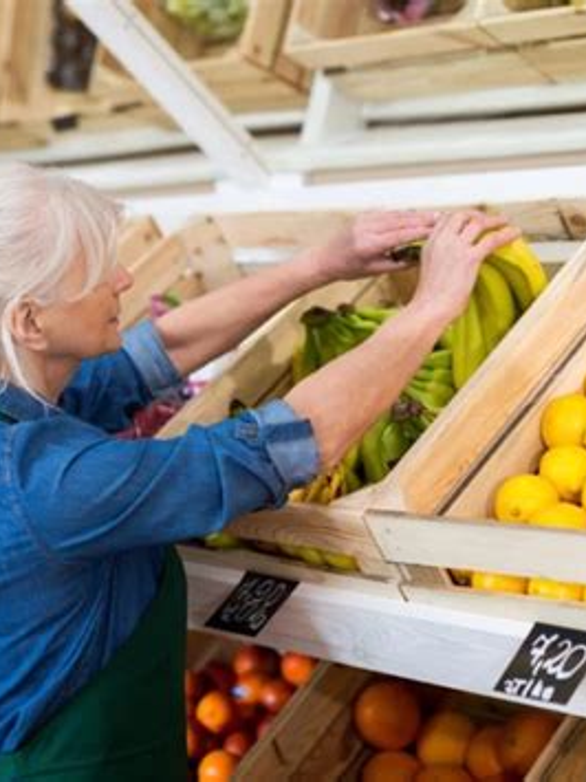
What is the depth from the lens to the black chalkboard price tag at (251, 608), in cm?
176.6
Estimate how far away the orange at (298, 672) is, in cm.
223.8
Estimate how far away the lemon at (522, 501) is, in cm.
160.4
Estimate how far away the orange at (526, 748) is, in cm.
191.3
